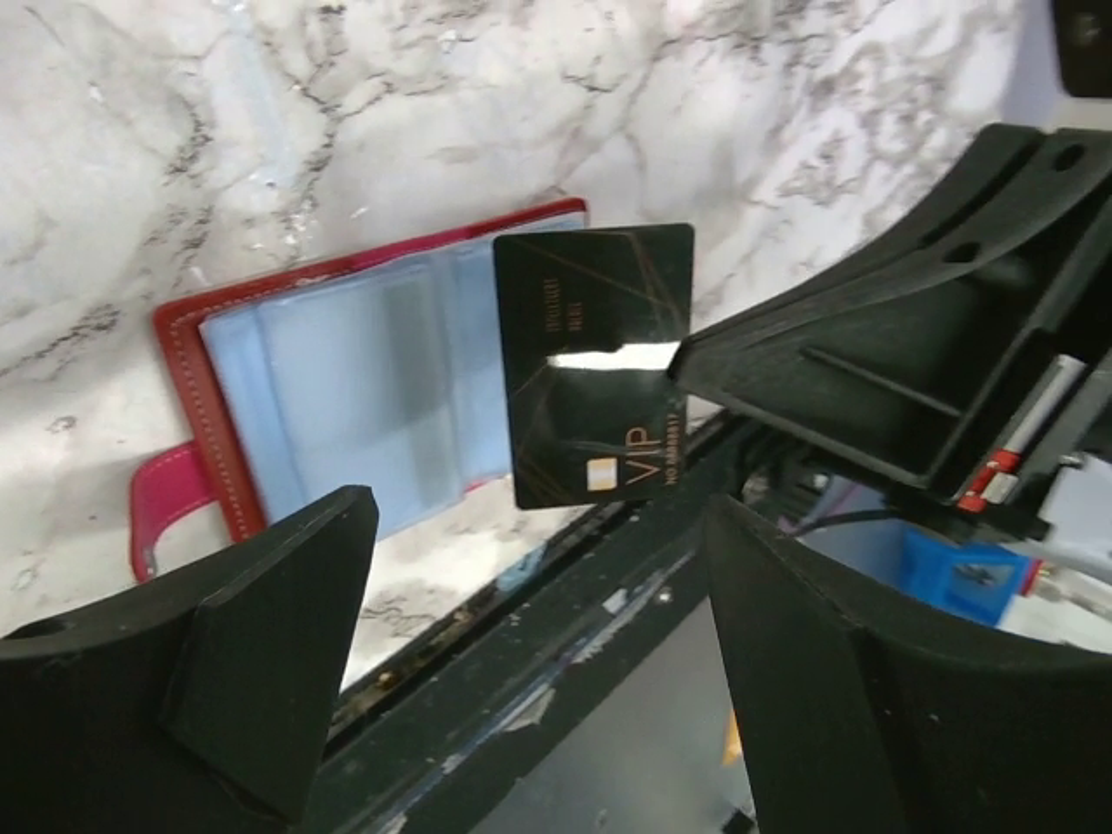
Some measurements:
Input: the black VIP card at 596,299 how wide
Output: 1.8 inches.
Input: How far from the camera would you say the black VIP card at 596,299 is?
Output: 7.0 inches.
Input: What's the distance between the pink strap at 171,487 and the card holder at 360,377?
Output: 2.5 inches.
